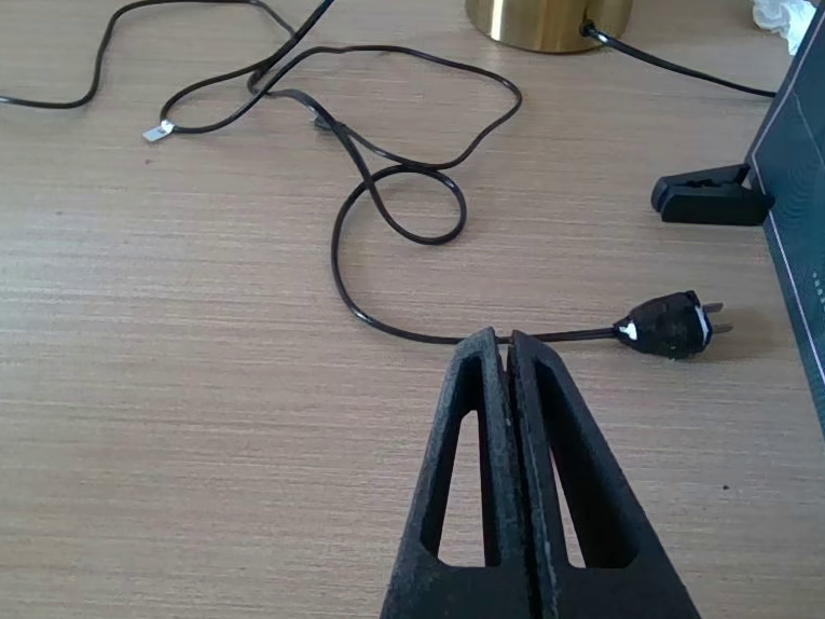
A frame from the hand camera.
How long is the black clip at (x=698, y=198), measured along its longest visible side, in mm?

71 mm.

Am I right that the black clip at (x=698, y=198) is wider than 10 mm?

Yes.

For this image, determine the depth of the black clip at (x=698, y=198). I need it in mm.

420 mm.

